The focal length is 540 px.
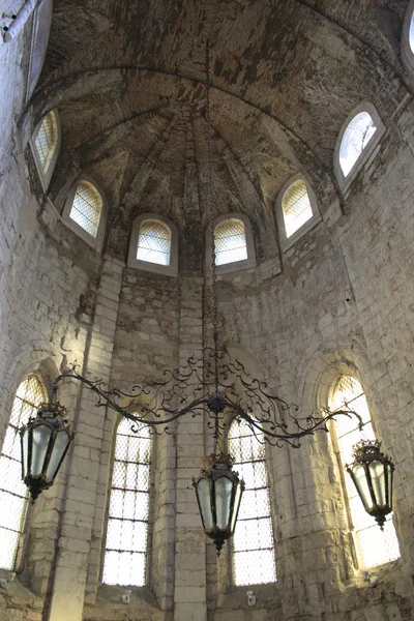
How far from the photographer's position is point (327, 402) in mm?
8070

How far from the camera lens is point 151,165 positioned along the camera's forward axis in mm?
10859

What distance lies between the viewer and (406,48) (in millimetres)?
7957

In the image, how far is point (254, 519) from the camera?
25.4 feet

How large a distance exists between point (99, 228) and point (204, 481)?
708cm

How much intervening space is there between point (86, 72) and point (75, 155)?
1506 mm

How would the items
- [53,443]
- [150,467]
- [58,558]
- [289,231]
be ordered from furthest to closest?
[289,231] > [150,467] > [58,558] > [53,443]

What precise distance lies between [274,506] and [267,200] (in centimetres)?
581

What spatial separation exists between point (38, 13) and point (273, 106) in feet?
16.0

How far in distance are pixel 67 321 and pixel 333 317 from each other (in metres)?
4.11

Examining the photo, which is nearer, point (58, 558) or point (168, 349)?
point (58, 558)

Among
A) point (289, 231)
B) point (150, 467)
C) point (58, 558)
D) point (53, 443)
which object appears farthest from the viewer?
point (289, 231)

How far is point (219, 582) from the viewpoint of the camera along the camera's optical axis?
7.19 meters

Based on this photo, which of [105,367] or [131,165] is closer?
[105,367]

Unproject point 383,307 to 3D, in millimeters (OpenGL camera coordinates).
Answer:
(2378, 35, -7336)

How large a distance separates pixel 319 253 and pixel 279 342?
1.64 m

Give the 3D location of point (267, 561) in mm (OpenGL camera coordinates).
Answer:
(821, -3403, -7379)

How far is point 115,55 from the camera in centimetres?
908

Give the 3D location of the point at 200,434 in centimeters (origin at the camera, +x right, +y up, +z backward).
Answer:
(-10, -189, -830)

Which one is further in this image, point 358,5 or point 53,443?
point 358,5

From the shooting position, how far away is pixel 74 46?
8.20m

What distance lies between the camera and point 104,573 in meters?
7.18

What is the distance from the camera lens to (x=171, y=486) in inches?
308
